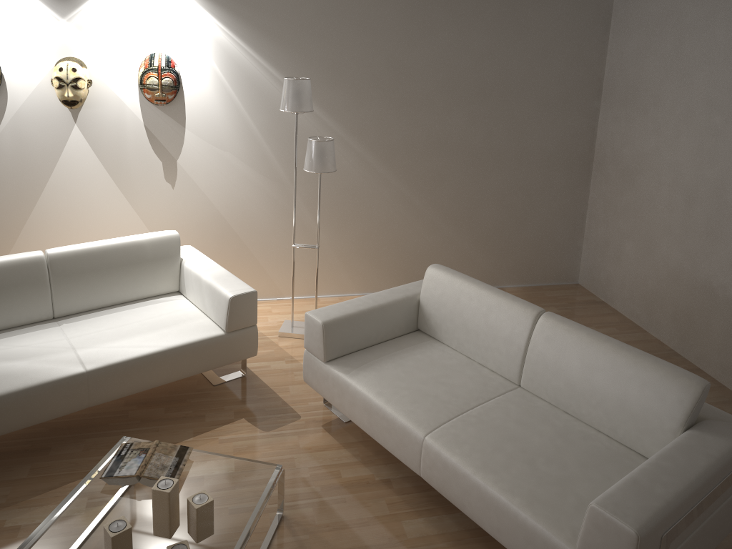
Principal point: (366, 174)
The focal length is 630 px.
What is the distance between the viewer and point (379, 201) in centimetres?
465

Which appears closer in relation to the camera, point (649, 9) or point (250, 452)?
point (250, 452)

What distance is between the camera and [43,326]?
3.23 m

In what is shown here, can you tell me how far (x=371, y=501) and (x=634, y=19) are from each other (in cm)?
364

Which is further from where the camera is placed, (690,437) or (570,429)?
(570,429)

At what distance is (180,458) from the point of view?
245 centimetres

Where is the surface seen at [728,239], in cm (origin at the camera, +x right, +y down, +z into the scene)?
(213, 39, 369)

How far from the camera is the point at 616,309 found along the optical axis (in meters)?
4.72

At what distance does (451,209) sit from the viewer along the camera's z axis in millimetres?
4796

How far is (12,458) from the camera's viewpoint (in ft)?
9.27

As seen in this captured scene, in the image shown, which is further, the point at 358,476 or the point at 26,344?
the point at 26,344

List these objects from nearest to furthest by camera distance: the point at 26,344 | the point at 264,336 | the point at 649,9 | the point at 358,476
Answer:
1. the point at 358,476
2. the point at 26,344
3. the point at 264,336
4. the point at 649,9

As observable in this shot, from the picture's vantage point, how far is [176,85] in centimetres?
410

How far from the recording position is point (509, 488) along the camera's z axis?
223 centimetres

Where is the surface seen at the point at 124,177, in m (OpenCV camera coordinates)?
(-1.62, 0.02, 4.18)

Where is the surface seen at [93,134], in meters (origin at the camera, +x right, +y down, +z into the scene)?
(-1.78, -0.26, 4.08)

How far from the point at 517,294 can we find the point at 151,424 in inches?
115

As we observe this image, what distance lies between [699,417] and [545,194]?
268 centimetres

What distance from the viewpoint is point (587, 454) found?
2409mm

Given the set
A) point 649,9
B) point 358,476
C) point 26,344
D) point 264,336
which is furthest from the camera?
point 649,9

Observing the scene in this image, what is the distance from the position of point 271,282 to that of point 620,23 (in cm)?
321

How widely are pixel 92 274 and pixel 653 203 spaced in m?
3.61

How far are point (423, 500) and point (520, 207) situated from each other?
2.69 metres
